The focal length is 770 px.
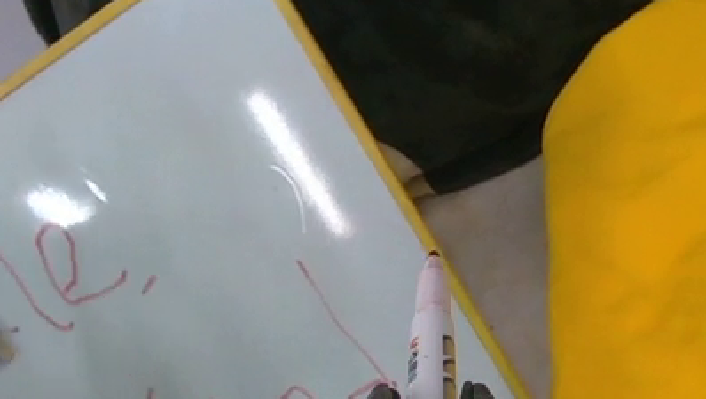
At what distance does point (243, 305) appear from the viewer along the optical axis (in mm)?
374

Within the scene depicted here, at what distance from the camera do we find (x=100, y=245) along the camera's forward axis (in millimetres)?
383

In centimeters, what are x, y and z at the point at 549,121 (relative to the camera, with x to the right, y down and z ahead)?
(12.1, -4.8, 47.0)

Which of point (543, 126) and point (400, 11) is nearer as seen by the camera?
point (400, 11)

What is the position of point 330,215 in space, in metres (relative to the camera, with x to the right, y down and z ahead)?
(-0.009, 0.008, 0.358)

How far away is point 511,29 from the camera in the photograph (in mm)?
444

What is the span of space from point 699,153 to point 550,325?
4.63 inches

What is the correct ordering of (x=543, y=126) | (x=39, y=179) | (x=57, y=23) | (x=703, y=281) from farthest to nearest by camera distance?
(x=57, y=23) > (x=543, y=126) > (x=39, y=179) > (x=703, y=281)

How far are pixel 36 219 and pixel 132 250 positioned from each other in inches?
1.90

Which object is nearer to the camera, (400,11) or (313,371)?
(313,371)

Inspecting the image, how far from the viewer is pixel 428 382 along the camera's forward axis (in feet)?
0.454

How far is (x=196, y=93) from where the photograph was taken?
362 mm

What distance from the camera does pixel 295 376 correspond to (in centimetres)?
37.4

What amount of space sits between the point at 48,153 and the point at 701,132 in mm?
320

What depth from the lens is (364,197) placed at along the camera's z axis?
35.4 cm

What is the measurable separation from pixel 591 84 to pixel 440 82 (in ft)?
0.292

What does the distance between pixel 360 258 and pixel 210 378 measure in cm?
9.9

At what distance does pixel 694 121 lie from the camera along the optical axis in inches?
15.29

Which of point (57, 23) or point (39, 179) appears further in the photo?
point (57, 23)

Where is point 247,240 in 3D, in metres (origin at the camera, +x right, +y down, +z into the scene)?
(-0.048, 0.020, 0.368)

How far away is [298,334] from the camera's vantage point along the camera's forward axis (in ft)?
1.214

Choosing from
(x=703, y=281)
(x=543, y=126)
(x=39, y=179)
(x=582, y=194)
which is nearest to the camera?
(x=703, y=281)

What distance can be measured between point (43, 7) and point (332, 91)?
34.3 cm
